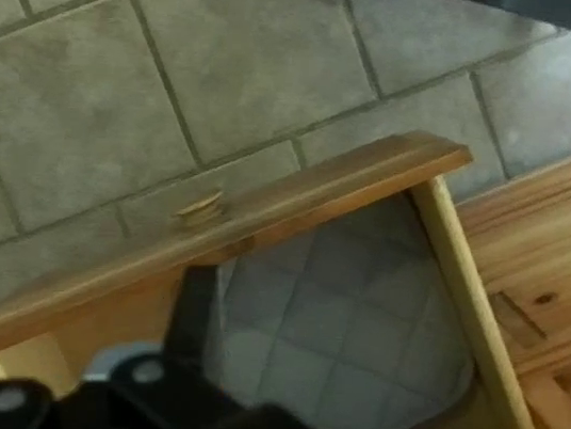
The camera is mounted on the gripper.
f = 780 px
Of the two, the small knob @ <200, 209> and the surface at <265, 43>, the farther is the surface at <265, 43>.
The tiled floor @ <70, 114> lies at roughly 47.2 in from the camera.
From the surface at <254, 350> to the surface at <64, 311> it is 6.7 in.
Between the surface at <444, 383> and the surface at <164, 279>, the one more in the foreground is the surface at <164, 279>.
